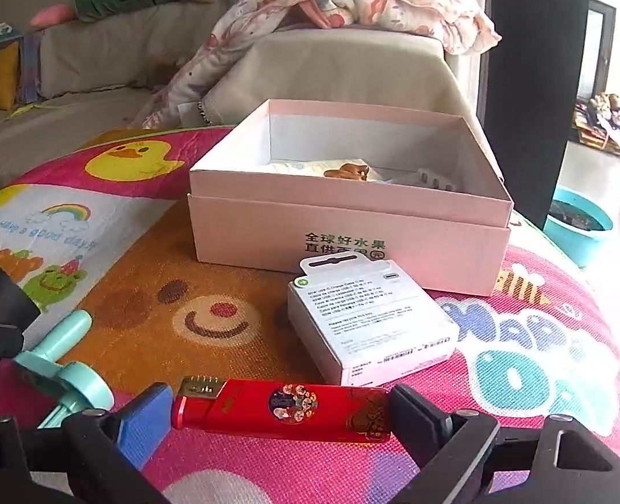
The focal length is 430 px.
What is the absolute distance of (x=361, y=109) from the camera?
0.399m

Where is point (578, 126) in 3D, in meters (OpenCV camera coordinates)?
(1.983, -0.959, 2.611)

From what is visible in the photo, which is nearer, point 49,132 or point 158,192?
point 158,192

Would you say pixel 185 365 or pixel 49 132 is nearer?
pixel 185 365

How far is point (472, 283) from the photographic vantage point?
0.840 ft

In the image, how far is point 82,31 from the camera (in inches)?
45.63

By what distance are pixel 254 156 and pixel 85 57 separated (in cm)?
122.3

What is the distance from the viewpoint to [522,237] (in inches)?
13.29

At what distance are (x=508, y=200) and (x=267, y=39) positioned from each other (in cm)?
40.6

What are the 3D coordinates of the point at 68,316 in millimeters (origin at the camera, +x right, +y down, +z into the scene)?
(-135, 35, 212)

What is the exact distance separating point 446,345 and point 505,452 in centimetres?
12.7

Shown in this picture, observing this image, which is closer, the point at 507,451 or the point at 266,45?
the point at 507,451

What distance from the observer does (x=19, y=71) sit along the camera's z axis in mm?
1237

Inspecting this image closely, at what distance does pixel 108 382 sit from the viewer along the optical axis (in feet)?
0.639

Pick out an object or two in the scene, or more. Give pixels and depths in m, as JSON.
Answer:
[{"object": "pink box", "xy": [348, 223], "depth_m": 0.250}, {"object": "teal plastic handle", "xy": [67, 335], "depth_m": 0.204}, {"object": "red lighter", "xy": [282, 410], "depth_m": 0.125}, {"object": "colourful play mat", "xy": [532, 361], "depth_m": 0.214}, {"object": "white carton", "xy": [371, 326], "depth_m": 0.203}]

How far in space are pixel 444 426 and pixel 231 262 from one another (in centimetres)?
20.5

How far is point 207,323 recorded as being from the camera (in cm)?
23.6

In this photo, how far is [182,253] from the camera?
29.5 cm
